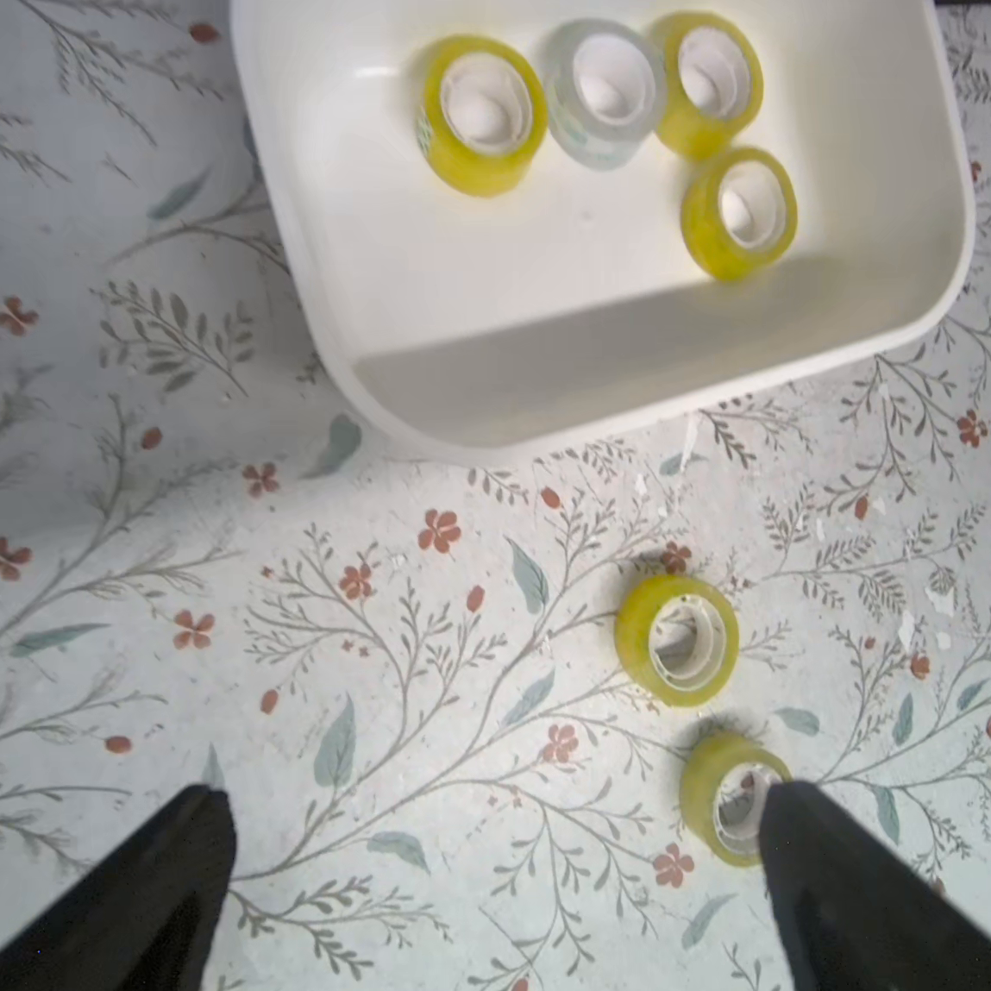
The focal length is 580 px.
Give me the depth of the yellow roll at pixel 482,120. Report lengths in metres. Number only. 0.233
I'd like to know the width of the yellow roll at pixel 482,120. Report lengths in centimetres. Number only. 4.7
